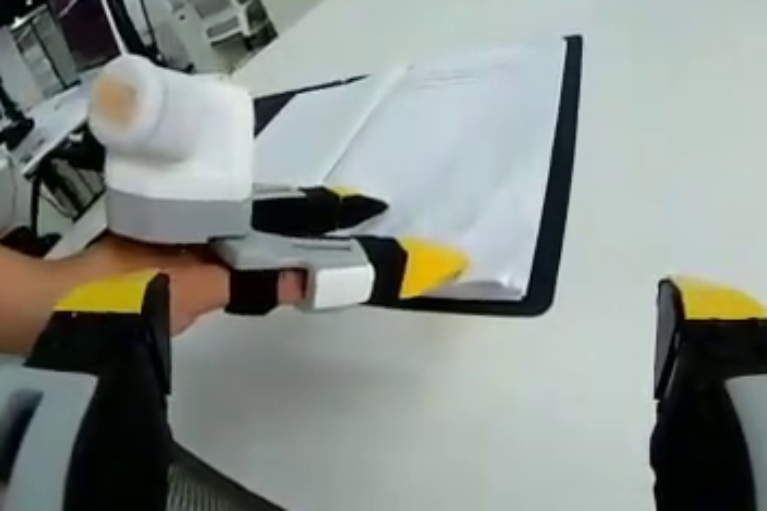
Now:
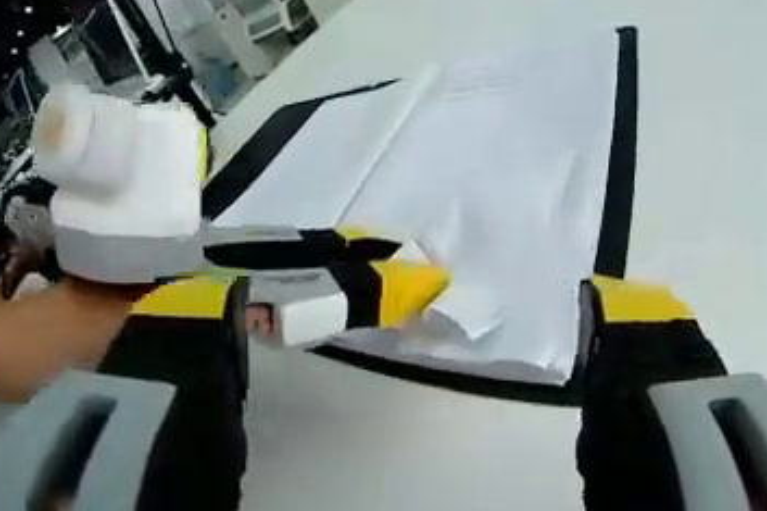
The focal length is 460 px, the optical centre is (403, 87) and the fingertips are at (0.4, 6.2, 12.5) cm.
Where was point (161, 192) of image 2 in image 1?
[222, 159]
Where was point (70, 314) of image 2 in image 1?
[110, 271]
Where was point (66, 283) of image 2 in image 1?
[110, 243]
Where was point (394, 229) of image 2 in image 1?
[377, 191]
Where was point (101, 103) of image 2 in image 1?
[166, 74]
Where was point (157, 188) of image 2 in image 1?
[218, 155]
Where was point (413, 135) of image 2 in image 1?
[385, 120]
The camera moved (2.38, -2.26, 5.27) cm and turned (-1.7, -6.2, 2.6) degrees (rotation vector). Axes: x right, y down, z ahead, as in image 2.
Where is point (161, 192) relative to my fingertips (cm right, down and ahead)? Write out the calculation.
Match in image 1: (222, 159)
Lens distortion: too large to triangulate
Depth by eye ≈ 15.2 cm
Right of the camera ≈ -9.1 cm
Down from the camera ≈ 3.9 cm
From the fingertips = (right, down, depth) - fingertips = (-9.1, 3.9, 15.2) - (0.4, 6.2, 12.5) = (-9.5, -2.3, 2.7) cm
Between the fingers? no
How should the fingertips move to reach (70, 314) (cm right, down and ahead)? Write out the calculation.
Match in image 1: (110, 271)
Lens distortion: too large to triangulate
Depth by eye ≈ 13.7 cm
Right of the camera ≈ -14.0 cm
Down from the camera ≈ 9.5 cm
From the fingertips = (right, down, depth) - fingertips = (-14.0, 9.5, 13.7) - (0.4, 6.2, 12.5) = (-14.4, 3.3, 1.2) cm
Between the fingers? no
